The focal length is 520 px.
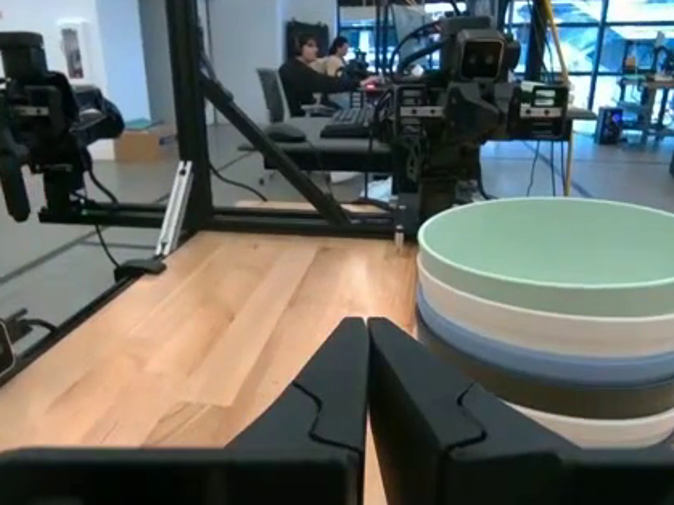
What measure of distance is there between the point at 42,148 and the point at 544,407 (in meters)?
0.83

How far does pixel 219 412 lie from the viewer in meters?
0.39

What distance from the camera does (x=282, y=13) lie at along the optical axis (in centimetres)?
529.5

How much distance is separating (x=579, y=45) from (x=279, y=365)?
5.58 meters

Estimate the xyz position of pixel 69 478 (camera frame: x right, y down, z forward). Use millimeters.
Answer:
(-18, 15, 34)

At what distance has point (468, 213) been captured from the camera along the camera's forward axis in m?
0.33

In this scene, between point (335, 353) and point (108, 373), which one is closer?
point (335, 353)

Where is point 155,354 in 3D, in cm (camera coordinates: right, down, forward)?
(-16.4, 9.2, 46.7)

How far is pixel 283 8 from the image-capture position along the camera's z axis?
5.30m

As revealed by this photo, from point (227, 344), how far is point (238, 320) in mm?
48

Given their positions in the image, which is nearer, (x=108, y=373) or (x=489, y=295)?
(x=489, y=295)

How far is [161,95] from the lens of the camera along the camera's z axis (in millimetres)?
5854

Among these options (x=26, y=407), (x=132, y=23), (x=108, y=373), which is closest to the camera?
(x=26, y=407)

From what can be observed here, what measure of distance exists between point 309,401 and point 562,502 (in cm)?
3.9

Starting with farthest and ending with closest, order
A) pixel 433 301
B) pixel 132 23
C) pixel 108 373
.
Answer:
1. pixel 132 23
2. pixel 108 373
3. pixel 433 301

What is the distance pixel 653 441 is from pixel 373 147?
3.291 ft

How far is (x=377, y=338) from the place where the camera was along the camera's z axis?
0.308 feet

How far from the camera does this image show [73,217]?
0.85 meters

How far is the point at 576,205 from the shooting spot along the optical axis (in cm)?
32.8

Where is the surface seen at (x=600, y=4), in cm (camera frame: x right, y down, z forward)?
(248.6, -234.3, 493.2)

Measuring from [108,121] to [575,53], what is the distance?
5245 mm

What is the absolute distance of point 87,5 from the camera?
4886 millimetres

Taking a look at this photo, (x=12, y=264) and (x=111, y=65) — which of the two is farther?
(x=111, y=65)
